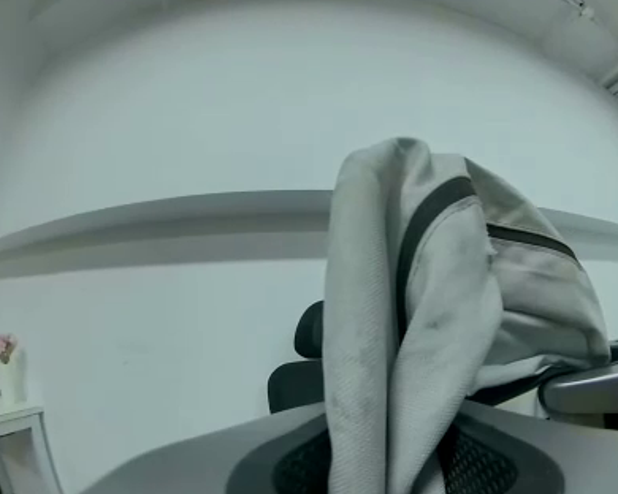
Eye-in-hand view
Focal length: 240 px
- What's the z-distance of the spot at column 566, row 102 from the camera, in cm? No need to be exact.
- 78 centimeters
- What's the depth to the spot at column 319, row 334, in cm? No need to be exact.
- 63 centimeters
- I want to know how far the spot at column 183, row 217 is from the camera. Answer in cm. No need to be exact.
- 82 centimeters
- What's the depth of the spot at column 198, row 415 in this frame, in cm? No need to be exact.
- 64 centimeters
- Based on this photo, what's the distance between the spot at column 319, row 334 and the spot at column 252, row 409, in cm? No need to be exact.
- 31 centimeters
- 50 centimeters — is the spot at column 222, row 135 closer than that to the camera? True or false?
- false
